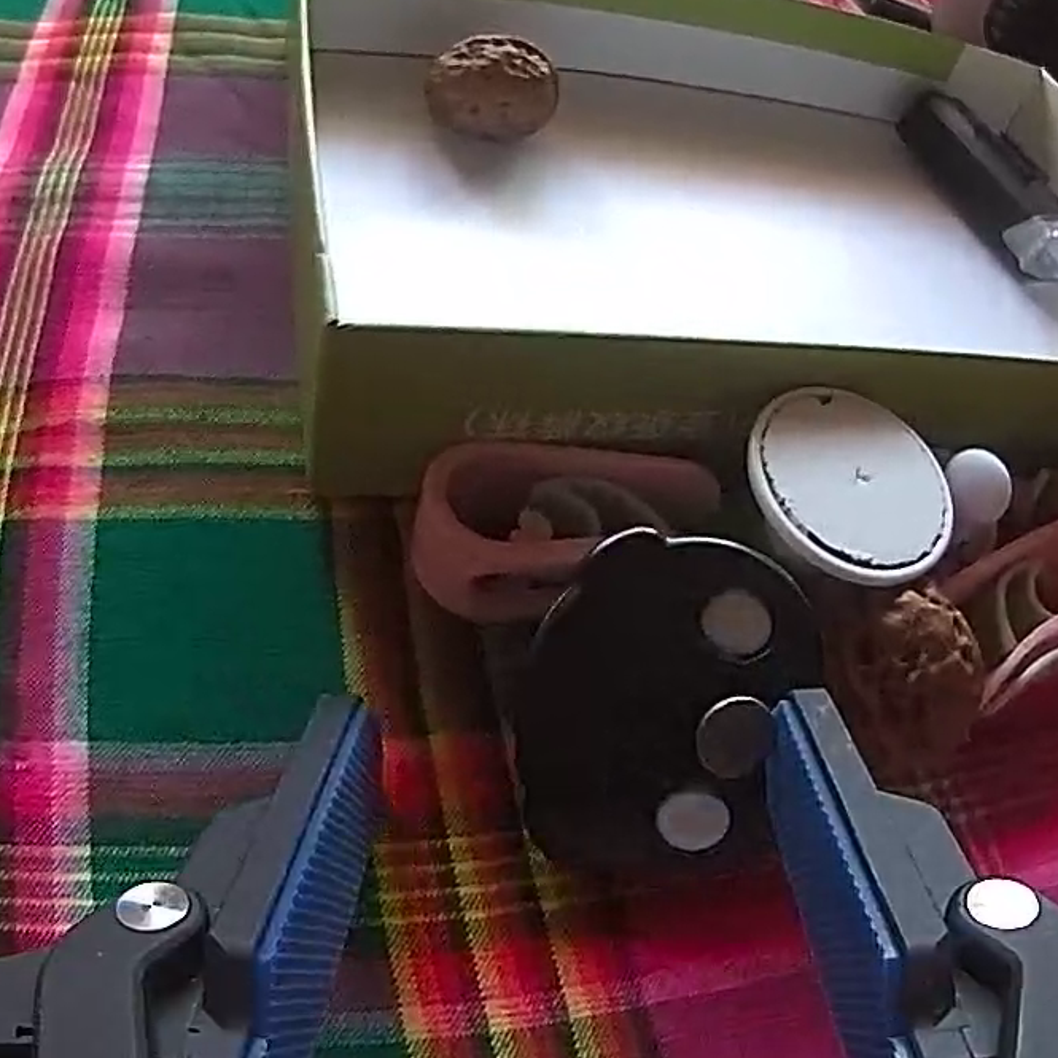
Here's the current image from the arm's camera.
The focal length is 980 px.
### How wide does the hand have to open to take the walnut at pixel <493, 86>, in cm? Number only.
3.0

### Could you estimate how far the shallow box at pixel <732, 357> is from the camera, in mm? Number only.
140

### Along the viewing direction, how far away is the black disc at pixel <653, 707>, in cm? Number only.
11.6

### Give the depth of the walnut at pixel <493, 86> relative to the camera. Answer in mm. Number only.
203

